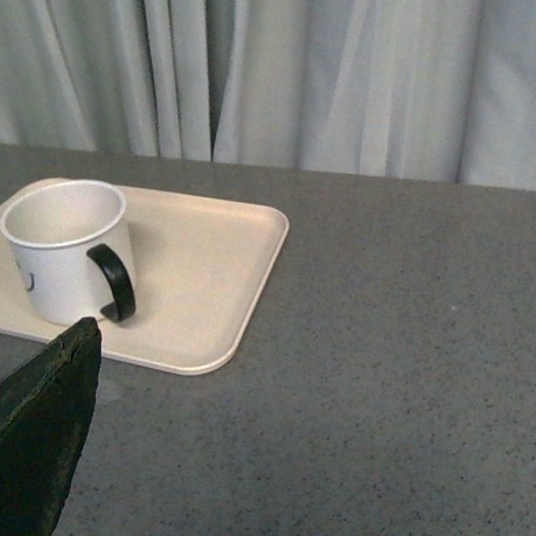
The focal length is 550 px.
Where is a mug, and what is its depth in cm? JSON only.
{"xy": [64, 229], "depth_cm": 46.8}
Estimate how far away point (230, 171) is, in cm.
68.1
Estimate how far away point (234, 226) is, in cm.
57.2
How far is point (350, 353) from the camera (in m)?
0.42
